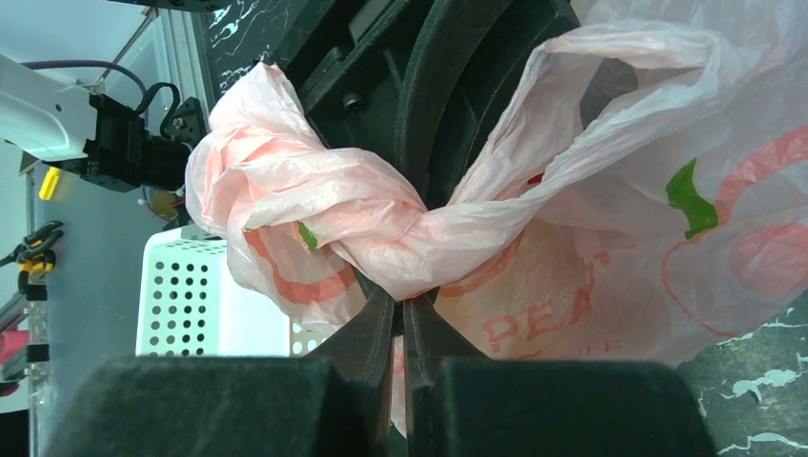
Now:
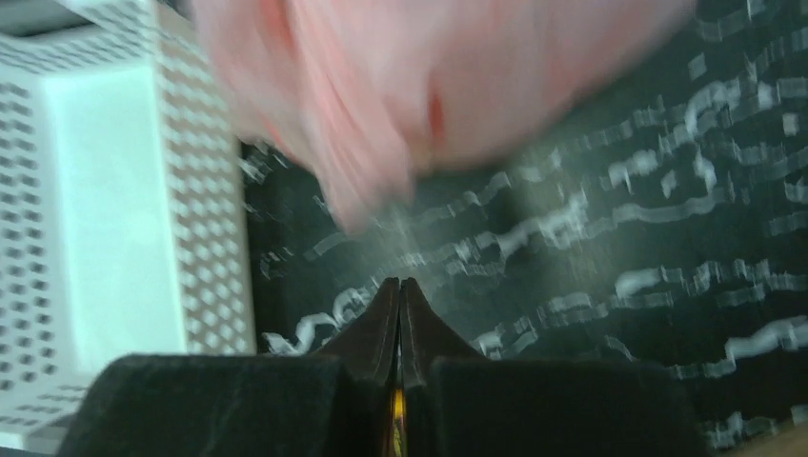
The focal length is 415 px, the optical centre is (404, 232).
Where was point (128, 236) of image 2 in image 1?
hidden
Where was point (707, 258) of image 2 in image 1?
out of view
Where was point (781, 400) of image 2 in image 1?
out of view
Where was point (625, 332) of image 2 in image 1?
out of view
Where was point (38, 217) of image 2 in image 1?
hidden
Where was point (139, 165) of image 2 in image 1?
[279, 331]
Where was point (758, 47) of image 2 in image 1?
out of view
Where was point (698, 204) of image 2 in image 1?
out of view
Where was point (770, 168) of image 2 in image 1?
out of view
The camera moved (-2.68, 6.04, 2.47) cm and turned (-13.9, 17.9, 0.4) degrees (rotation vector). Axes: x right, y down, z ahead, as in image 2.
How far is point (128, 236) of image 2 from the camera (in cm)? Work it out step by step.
Same point in image 1: hidden, so can't triangulate
Depth by eye ≈ 34.7 cm
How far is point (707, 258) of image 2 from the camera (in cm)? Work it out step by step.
Same point in image 1: out of view, so can't triangulate
Depth by eye ≈ 24.8 cm
